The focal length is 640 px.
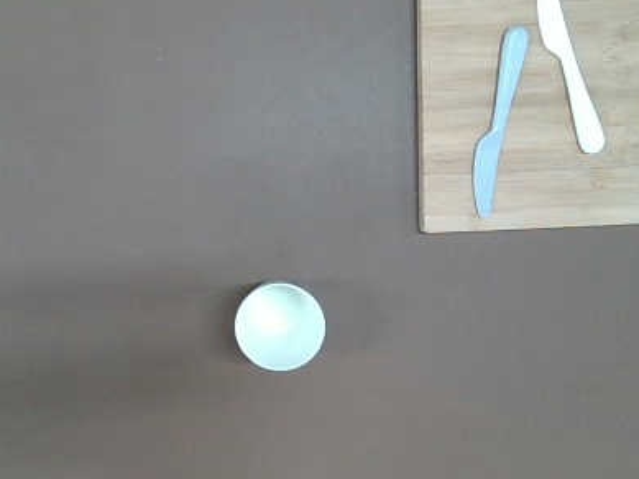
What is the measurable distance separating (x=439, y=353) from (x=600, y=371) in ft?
0.544

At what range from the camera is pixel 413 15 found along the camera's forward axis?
605mm

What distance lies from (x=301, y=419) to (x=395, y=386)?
9.9 cm

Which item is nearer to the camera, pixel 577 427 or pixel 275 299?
pixel 275 299

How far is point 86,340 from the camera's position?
602mm

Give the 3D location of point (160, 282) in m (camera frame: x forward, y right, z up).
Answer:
(0.604, -0.154, -0.042)

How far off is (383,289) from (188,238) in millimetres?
196

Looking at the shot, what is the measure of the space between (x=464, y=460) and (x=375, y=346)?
153 millimetres

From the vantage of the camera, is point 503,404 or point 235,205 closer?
point 235,205

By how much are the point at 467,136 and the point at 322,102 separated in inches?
5.45

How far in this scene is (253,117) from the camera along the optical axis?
599 mm

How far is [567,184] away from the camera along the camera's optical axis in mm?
626

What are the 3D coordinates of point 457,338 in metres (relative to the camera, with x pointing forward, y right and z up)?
(0.639, 0.136, -0.099)

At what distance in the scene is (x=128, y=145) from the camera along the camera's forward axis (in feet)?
1.932

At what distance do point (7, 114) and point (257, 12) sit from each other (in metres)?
0.250

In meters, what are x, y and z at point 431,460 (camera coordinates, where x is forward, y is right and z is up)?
(0.649, 0.114, -0.226)

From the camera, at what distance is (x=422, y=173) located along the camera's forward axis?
24.08 inches

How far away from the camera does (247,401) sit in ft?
2.048

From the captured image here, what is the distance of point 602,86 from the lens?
62.0 centimetres

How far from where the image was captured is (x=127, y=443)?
615mm

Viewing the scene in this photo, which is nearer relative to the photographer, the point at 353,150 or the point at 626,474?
the point at 353,150
